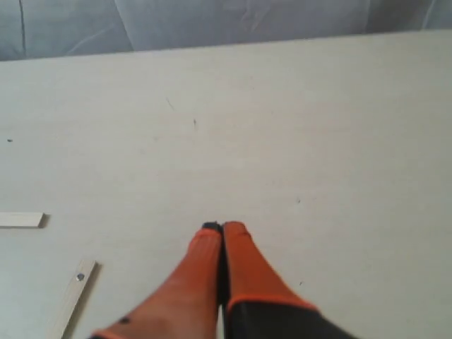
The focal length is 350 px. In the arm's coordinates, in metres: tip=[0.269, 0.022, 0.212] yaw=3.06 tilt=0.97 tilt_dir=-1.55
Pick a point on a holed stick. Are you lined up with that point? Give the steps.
Holed stick: at (71, 297)
Spot straight below the gripper: below the picture
Gap right in the picture ≈ -0.179 m
Gap up in the picture ≈ 0.039 m
Picture right, in the arm's axes = (cos(yaw), sin(yaw)) = (cos(3.06), sin(3.06)) = (-0.997, 0.082)
Picture up, in the arm's axes = (-sin(yaw), cos(yaw)) = (-0.082, -0.997)
Move = gap right · picture right + gap up · picture up = -0.179 · (-0.997, 0.082) + 0.039 · (-0.082, -0.997) = (0.175, -0.054) m
Target = tip + move = (0.269, 0.022) + (0.175, -0.054) = (0.444, -0.032) m
Distance to move = √(0.175² + (-0.054)²) = 0.183 m
Lined up (within 0.02 m)? 0.183 ≥ 0.02, so no
